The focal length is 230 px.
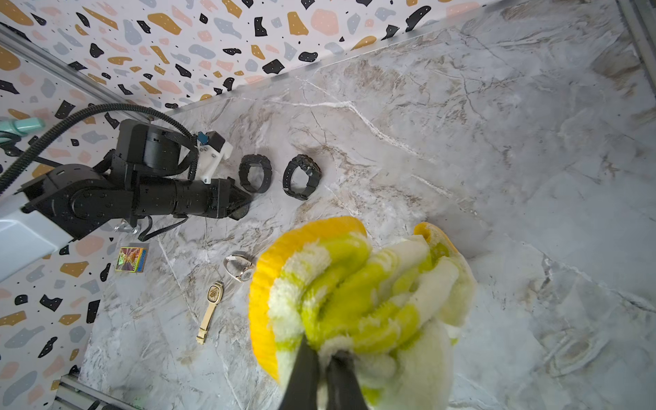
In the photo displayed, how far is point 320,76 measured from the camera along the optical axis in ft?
1.753

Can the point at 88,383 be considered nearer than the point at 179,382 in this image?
No

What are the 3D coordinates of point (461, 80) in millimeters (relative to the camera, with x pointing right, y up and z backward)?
(234, 204, -407)

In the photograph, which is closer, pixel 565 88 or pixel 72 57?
pixel 565 88

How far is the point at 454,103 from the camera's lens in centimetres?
40.1

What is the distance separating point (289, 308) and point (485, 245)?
340mm

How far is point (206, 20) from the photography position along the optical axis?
19.54 inches

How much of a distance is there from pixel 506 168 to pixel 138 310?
803mm

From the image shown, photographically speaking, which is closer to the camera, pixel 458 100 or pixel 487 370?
pixel 487 370

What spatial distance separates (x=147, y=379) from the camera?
1.581ft

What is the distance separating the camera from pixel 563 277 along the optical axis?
0.291 m

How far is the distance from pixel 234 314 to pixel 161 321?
0.685 ft

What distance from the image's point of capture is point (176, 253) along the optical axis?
0.550 m

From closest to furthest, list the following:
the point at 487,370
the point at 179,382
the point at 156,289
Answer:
the point at 487,370
the point at 179,382
the point at 156,289

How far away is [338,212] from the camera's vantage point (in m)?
0.425

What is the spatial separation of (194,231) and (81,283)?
0.405 metres

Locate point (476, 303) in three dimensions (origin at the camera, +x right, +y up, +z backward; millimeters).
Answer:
(197, -122, -311)

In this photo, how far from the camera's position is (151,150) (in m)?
0.308

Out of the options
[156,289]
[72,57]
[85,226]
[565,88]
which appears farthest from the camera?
[72,57]

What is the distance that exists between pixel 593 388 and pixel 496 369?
0.283 ft

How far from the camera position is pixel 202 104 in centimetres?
68.2

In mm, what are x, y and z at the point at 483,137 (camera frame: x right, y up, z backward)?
(245, 100, -369)

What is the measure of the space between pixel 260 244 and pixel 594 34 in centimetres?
63.2
